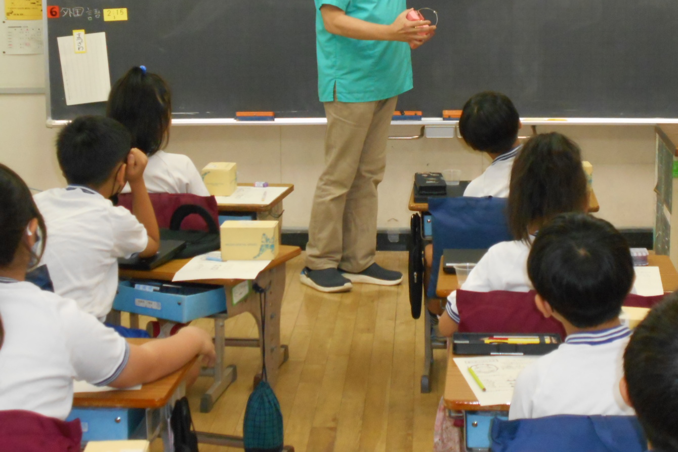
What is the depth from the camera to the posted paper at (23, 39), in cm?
703.0
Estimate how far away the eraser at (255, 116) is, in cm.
675.5
